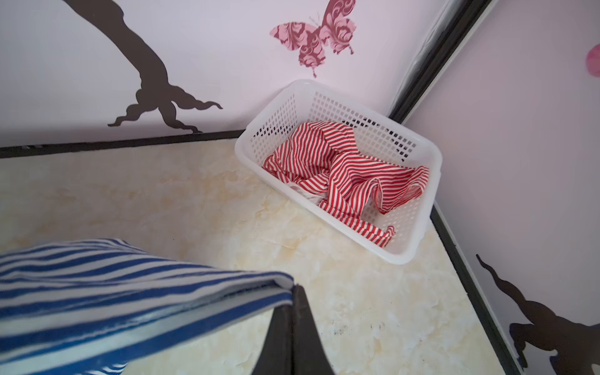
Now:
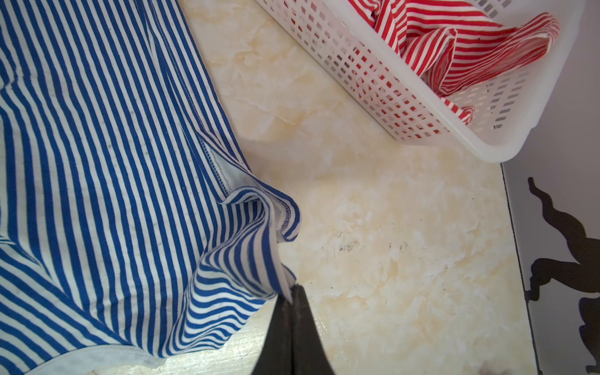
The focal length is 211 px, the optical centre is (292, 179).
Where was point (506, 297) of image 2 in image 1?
[482, 363]
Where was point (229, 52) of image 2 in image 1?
[252, 212]
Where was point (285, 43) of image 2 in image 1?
[283, 200]
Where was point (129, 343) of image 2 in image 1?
out of view
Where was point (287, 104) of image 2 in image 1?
[287, 236]
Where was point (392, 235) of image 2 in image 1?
[371, 318]
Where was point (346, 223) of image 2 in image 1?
[335, 312]
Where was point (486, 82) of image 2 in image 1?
[403, 205]
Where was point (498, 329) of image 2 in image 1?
out of view
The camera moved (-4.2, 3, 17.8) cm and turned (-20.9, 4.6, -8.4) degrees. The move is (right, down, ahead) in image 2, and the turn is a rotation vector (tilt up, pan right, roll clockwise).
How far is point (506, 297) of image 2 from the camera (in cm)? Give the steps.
Same point in image 1: (482, 363)
Lens distortion: small, but non-square pixels can throw off triangulation
Depth by eye ≈ 28.9 cm
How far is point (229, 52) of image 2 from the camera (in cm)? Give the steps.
Same point in image 1: (252, 212)
Lens distortion: small, but non-square pixels can throw off triangulation
Depth by eye ≈ 24.6 cm
